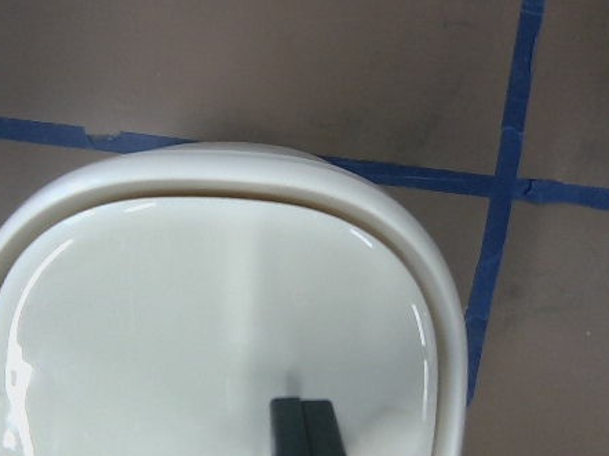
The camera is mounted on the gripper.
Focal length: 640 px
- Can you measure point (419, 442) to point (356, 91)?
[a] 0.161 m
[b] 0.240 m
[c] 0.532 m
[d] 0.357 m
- a
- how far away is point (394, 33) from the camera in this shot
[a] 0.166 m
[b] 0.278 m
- b
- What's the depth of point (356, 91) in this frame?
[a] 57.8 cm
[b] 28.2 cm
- b
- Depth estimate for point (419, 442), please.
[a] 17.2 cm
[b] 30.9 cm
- a
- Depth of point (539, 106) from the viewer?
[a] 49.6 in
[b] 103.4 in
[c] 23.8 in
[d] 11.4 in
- d
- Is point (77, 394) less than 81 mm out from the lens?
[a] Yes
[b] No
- b
